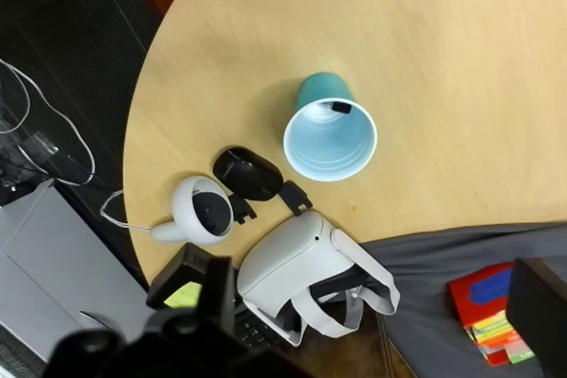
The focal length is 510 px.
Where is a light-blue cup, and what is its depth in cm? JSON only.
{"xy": [332, 131], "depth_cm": 59.3}
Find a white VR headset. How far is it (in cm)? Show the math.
Position in the image: (307, 263)
Endpoints: (262, 239), (358, 325)
Size in the image = sqrt((358 - 262)^2 + (325 - 239)^2) = 129 px
Actual size ≈ 17.9 cm
Distance = focal length * actual size / size in the image = 510 * 17.9 / 129 = 70.8 cm
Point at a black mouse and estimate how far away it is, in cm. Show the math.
Position in the image: (248, 175)
Endpoints: (218, 158), (277, 192)
Size in the image = sqrt((277 - 218)^2 + (192 - 158)^2) = 68 px
Actual size ≈ 8.9 cm
Distance = focal length * actual size / size in the image = 510 * 8.9 / 68 = 66.8 cm
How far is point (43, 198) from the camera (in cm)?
140.1
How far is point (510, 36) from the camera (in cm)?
56.6
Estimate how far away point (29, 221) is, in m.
1.310
